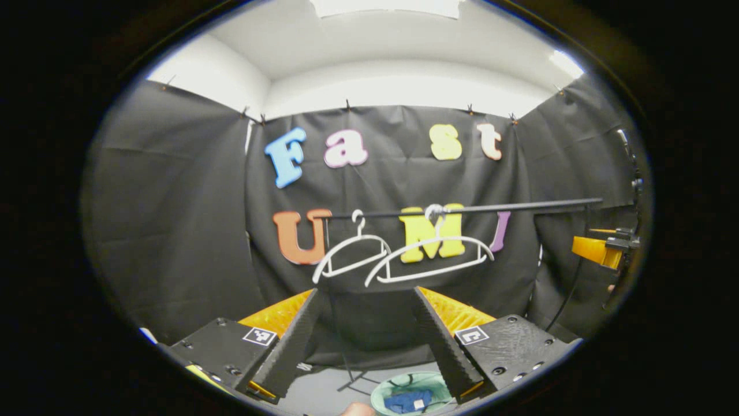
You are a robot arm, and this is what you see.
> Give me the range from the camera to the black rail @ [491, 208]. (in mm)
about 350mm
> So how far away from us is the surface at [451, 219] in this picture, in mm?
about 854mm
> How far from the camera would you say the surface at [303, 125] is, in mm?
about 860mm
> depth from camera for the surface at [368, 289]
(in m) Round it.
about 0.82m
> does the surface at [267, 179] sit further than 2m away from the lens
no
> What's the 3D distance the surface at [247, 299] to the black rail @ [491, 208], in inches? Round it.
about 42in
